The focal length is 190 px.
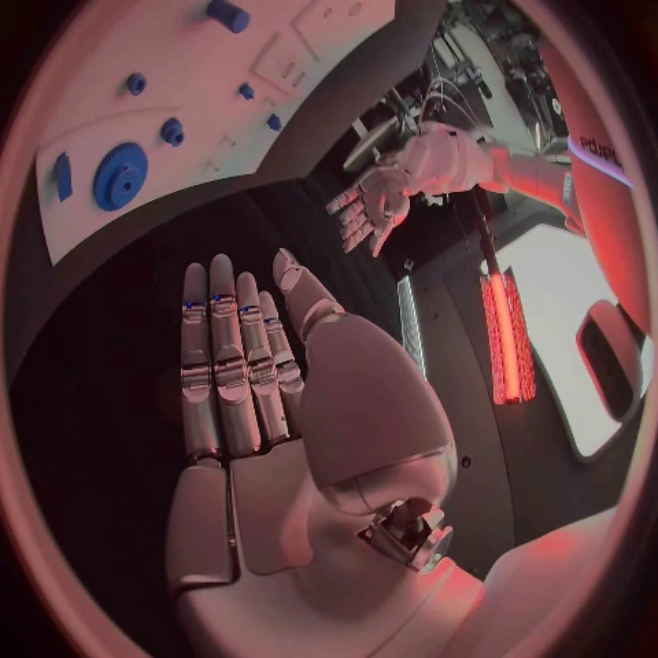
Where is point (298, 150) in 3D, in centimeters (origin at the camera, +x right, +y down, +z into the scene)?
(-7.4, -40.3, 42.5)

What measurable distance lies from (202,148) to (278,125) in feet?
0.446

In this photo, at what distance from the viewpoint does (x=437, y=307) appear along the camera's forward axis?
1967mm

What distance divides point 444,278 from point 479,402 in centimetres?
158.1

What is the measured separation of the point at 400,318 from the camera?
228.6 cm

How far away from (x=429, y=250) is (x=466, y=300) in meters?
1.244

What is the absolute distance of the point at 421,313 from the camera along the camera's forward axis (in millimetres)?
2100

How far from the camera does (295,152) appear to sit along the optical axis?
16.77 inches

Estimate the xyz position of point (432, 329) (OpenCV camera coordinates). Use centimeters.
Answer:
(118.6, 0.6, 182.8)

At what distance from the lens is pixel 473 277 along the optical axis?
1.831 metres

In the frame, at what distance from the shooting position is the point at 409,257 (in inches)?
108.54

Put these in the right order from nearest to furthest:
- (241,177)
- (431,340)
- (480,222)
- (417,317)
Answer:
(241,177) → (480,222) → (431,340) → (417,317)

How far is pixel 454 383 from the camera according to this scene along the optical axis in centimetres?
131.0

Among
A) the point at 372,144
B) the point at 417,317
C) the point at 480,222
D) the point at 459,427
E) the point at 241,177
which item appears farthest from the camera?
the point at 417,317

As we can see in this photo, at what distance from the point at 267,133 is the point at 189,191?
0.164 metres

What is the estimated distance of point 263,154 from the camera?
1.016ft

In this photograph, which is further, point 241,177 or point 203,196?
point 241,177

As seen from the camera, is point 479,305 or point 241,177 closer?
point 241,177

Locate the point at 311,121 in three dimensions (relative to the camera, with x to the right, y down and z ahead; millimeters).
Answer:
(-30, -398, 336)

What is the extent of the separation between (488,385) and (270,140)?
1.735m

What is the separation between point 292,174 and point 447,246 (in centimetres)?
303.9

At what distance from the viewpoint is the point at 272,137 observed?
0.925 feet
